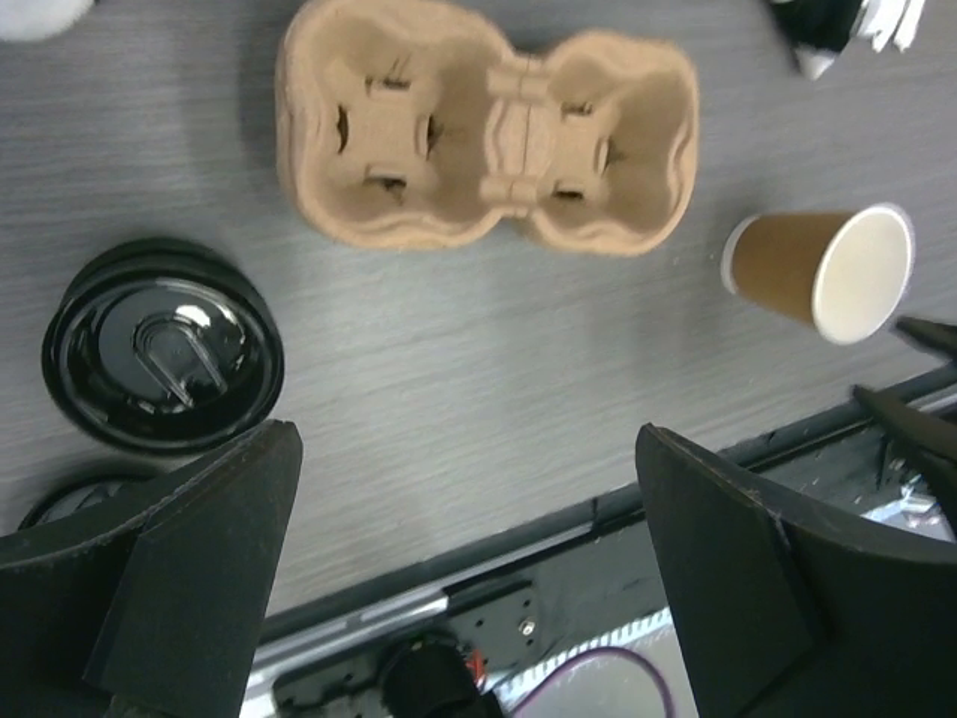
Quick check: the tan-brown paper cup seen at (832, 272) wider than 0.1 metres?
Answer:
No.
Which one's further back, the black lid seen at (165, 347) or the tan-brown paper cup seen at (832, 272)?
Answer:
The tan-brown paper cup is further.
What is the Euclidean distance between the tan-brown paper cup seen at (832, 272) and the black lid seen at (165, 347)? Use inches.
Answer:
Around 14.6 inches, point to point.
